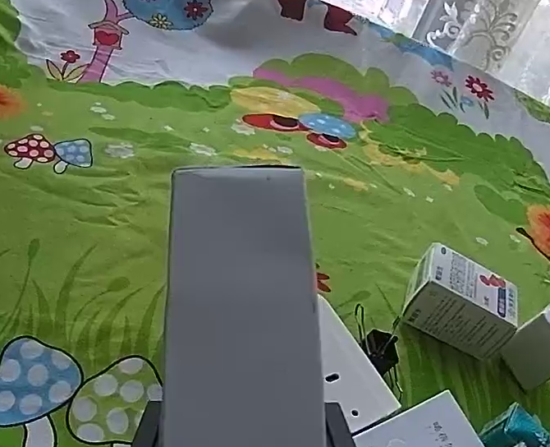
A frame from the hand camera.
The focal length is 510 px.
How far does the camera sit from pixel (538, 442)?
[A] 9 inches [B] 5 inches
Answer:
[A] 9 inches
I want to know how far pixel (454, 118) is from the camera.
[A] 100 inches [B] 22 inches [C] 47 inches
Answer:
[B] 22 inches
Pixel (89, 303) nearer to the lens than pixel (25, 69)?
[A] Yes [B] No
Answer:
[A] Yes
Can you measure pixel (89, 303) to pixel (172, 208)?
[A] 6 inches [B] 20 inches [C] 11 inches
Answer:
[A] 6 inches
